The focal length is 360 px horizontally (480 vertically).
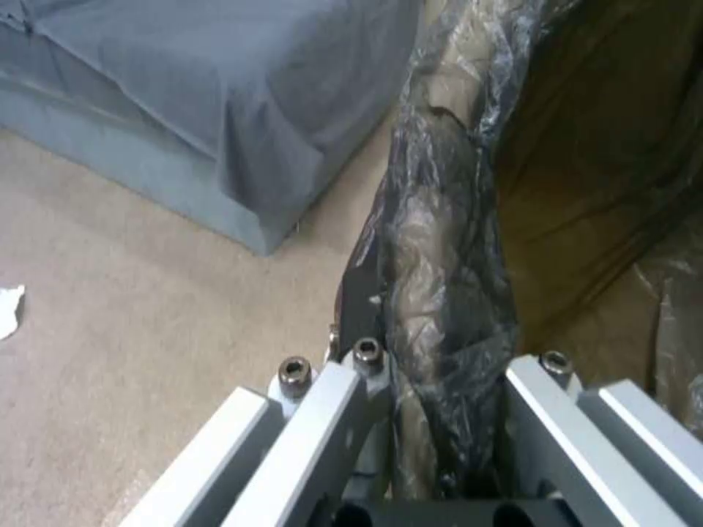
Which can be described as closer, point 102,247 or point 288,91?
point 288,91

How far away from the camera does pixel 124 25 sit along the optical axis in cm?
60.4

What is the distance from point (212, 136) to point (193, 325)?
24.5cm

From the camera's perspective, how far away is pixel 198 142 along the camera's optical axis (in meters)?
0.554

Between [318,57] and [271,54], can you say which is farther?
[318,57]

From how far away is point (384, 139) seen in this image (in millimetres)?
902

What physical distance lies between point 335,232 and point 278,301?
16.4 centimetres

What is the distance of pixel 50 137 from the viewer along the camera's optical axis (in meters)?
0.964

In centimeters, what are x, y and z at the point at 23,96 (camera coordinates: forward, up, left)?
(90.9, 32.6, 84.2)

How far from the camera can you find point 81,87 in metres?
0.685

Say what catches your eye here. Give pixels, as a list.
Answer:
- white scrap [9,310]

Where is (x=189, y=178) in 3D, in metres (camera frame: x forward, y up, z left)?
(0.687, 0.127, 0.313)

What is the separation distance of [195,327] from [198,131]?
0.807 ft

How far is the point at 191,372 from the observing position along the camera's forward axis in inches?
22.04

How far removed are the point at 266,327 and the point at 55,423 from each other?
1.068 feet

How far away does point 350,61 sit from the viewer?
2.202 ft

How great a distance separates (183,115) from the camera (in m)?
0.546

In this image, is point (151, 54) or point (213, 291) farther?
point (213, 291)
